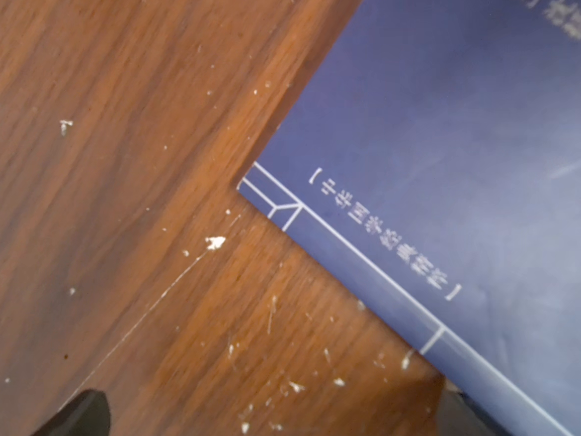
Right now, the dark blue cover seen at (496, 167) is 0.084 m from the gripper tips.
